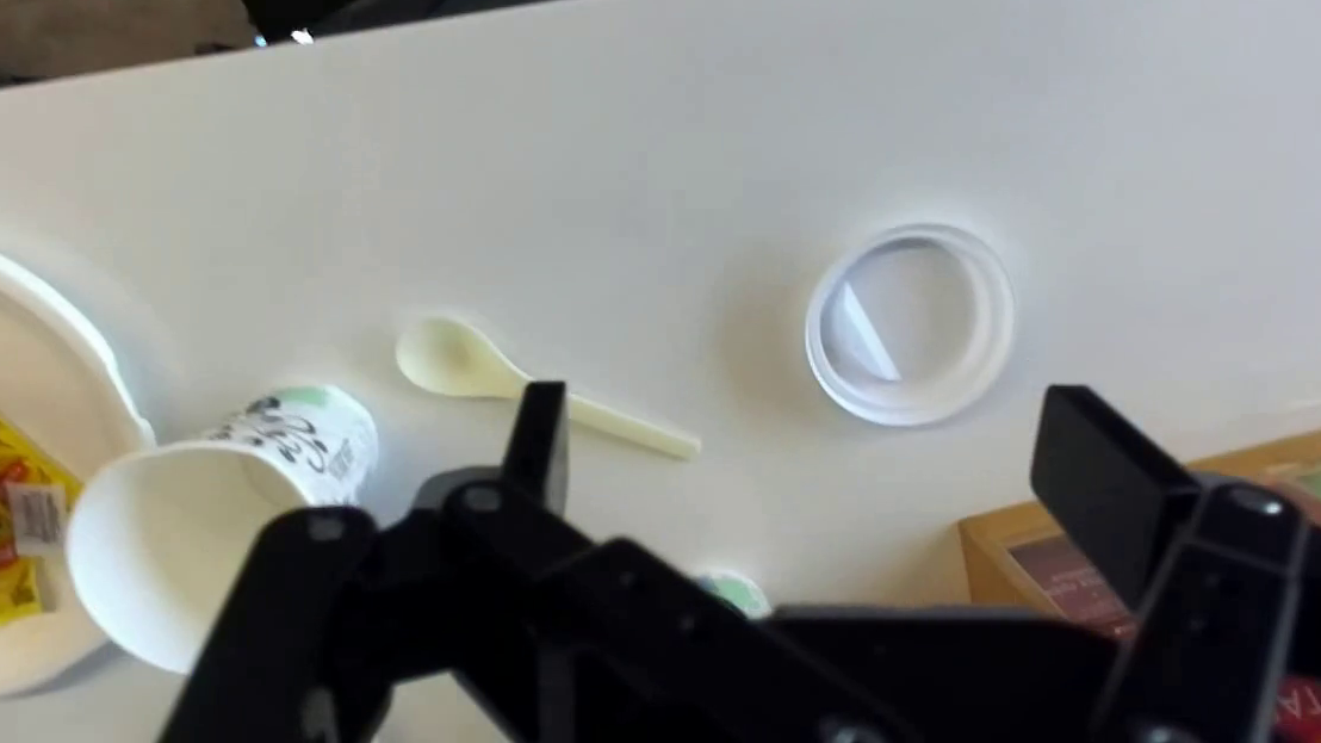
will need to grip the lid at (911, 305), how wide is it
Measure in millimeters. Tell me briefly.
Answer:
The width of the lid at (911, 305) is 96 mm.
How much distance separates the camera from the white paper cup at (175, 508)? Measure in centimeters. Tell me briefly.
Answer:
Along the camera's viewing axis, the white paper cup at (175, 508) is 32.8 cm out.
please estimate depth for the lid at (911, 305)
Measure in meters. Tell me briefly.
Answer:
The lid at (911, 305) has a depth from the camera of 0.402 m.
